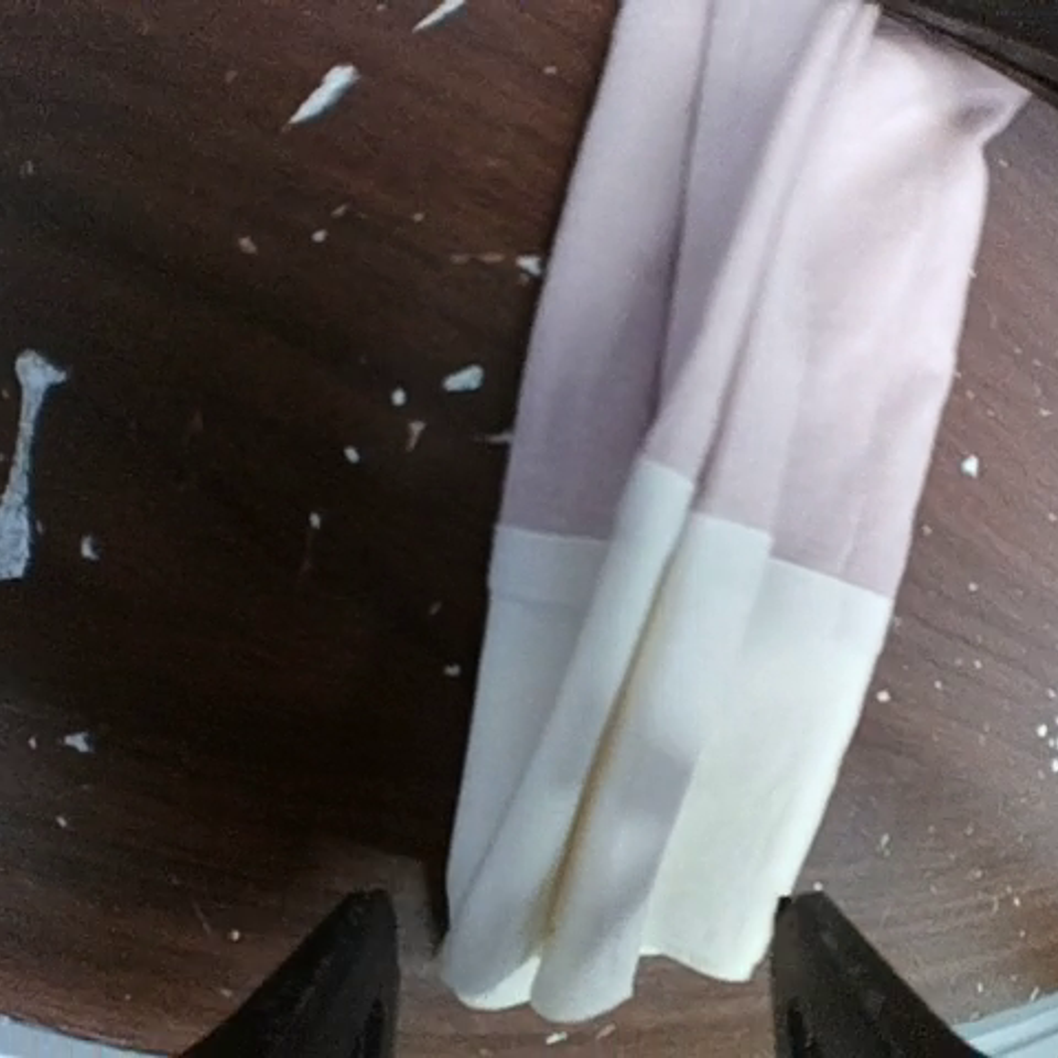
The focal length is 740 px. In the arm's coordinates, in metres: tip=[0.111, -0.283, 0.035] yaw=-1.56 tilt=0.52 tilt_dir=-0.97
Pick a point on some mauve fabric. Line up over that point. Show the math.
Mauve fabric: pixel (704, 170)
Going straight down, the gripper lands at: (554, 892)
Offset right in the image ≈ 0.026 m
Offset up in the image ≈ 0.107 m
Image right, in the arm's axes = (cos(yaw), sin(yaw)) = (cos(-1.56), sin(-1.56)) = (0.011, -1.000)
Image up, in the arm's axes = (-sin(yaw), cos(yaw)) = (1.000, 0.011)
Move = offset right × image right + offset up × image up = 0.026 × (0.011, -1.000) + 0.107 × (1.000, 0.011) = (0.107, -0.025) m
New position = tip + move = (0.111, -0.283) + (0.107, -0.025) = (0.218, -0.308) m
Distance to move = √(0.107² + (-0.025)²) = 0.110 m
Lined up to begin with (within 0.02 m)? 0.110 ≥ 0.02, so no
